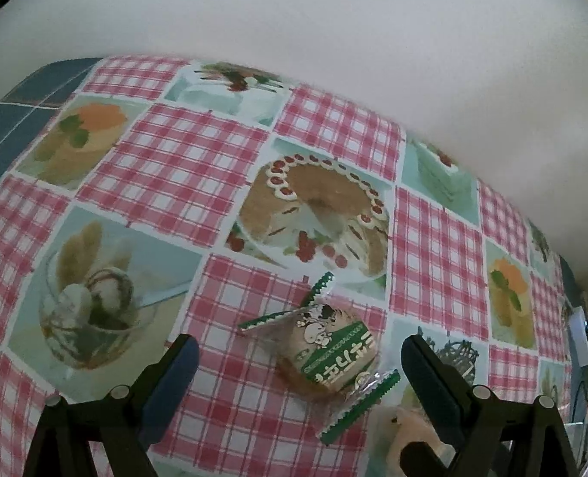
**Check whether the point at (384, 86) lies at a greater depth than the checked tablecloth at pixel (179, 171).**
yes

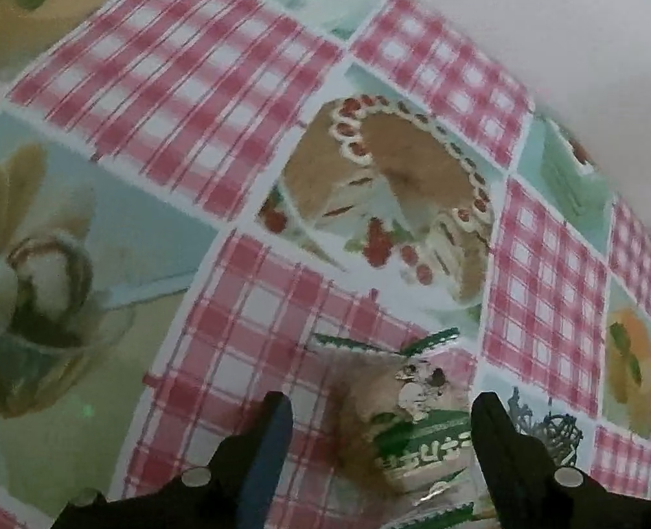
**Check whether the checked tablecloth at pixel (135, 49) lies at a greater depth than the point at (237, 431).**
yes

